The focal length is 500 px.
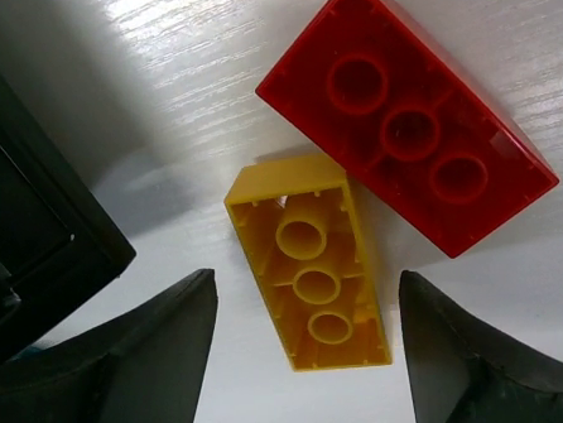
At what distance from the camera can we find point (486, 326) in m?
0.096

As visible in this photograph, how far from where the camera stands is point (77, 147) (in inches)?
6.01

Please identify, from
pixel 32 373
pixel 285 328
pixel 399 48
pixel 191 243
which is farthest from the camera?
pixel 191 243

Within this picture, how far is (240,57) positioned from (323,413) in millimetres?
144

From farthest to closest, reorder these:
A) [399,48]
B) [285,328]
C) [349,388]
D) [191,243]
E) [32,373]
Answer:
1. [349,388]
2. [191,243]
3. [285,328]
4. [399,48]
5. [32,373]

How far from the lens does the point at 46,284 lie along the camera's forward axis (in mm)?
123

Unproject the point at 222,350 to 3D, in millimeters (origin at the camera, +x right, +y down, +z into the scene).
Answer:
(-22, 53, 190)

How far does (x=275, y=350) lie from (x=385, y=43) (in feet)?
0.405

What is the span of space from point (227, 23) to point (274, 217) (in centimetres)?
5.1

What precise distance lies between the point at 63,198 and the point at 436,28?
0.321 ft

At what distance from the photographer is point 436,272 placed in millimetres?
152

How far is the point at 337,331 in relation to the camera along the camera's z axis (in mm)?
145

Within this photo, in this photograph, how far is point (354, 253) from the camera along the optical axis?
5.25 inches

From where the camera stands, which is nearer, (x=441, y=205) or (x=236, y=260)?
(x=441, y=205)

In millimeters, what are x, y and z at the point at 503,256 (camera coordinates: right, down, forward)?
(67, 14, 144)

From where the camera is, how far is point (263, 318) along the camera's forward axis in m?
0.177

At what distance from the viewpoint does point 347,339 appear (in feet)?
0.472

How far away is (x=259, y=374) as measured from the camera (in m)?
0.194

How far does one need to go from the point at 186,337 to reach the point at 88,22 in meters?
0.084

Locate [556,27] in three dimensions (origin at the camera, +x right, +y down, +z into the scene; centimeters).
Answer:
(6.3, -4.3, 10.9)

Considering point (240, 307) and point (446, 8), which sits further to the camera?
point (240, 307)

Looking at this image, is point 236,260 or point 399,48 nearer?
point 399,48

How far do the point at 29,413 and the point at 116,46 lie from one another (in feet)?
0.332
